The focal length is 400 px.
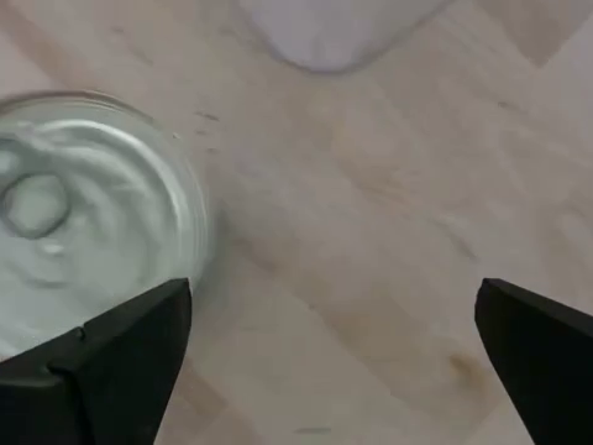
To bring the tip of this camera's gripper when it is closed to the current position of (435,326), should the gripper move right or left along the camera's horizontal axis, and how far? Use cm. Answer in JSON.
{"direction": "right", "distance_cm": 4.6}

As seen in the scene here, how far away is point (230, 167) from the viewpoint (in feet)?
0.521

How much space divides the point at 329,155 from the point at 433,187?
4.5cm

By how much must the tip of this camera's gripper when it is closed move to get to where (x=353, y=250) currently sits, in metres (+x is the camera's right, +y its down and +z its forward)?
(0.013, -0.007, 0.050)

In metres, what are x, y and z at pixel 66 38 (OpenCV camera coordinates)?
(-0.093, -0.074, 0.159)

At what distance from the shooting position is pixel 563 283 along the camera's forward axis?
16.4cm

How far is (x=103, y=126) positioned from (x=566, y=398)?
0.550 ft

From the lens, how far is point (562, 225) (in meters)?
0.166

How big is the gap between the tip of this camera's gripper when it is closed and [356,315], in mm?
53

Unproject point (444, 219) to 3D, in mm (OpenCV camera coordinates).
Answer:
(60, -1, 163)

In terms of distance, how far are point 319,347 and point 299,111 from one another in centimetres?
9.4

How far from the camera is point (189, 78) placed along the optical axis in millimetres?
161

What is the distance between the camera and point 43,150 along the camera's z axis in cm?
15.5

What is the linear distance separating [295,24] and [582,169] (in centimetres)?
13.6

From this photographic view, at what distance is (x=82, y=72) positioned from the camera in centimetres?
15.8

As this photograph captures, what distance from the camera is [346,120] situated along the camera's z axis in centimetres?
16.3

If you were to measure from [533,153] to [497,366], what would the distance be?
10.9 cm

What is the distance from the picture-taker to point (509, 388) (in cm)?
9.1

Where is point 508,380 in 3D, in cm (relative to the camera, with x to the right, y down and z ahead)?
(4.9, 3.6, 9.1)

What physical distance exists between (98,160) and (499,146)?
164 mm

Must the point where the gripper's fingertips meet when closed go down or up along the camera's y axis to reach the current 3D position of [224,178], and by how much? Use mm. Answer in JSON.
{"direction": "up", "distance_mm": 36}

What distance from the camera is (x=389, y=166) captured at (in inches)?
6.41
